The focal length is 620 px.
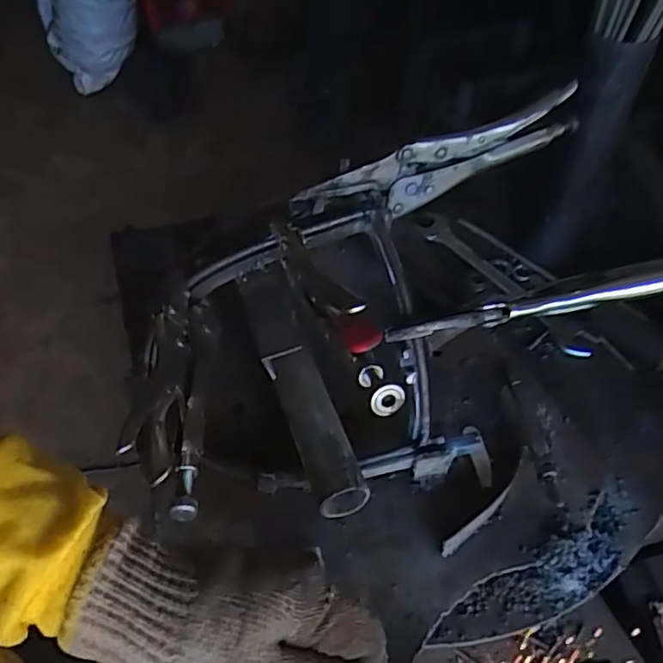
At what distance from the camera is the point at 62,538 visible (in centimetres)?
24.4

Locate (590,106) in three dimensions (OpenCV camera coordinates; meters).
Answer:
(0.189, -0.165, 0.450)

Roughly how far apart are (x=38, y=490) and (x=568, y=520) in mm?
315

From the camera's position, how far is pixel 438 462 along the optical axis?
1.304 ft

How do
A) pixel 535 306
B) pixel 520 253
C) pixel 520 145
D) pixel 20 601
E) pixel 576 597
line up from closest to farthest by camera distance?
pixel 20 601, pixel 535 306, pixel 576 597, pixel 520 145, pixel 520 253

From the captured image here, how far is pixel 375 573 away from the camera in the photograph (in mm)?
378

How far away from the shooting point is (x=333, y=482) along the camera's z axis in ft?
1.191

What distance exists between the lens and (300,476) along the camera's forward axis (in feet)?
1.329

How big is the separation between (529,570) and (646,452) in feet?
0.468

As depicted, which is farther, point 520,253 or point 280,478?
point 520,253

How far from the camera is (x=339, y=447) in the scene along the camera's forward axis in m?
0.379

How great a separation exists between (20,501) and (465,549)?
26.0 centimetres

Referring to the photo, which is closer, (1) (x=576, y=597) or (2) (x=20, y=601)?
(2) (x=20, y=601)

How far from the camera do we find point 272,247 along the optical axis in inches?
15.68

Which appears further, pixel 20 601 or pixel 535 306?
pixel 535 306

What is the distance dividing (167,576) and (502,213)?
0.451 metres

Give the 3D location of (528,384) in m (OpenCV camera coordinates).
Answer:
(0.150, 0.040, 0.469)

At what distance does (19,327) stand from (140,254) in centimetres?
115.8

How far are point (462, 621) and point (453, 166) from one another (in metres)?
0.298

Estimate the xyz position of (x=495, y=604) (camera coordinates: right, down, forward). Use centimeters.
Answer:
(10.4, 17.2, 38.9)

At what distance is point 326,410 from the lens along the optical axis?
1.321ft

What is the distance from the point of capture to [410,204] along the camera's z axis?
17.22 inches

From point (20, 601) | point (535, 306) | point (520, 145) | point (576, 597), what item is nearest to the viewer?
point (20, 601)
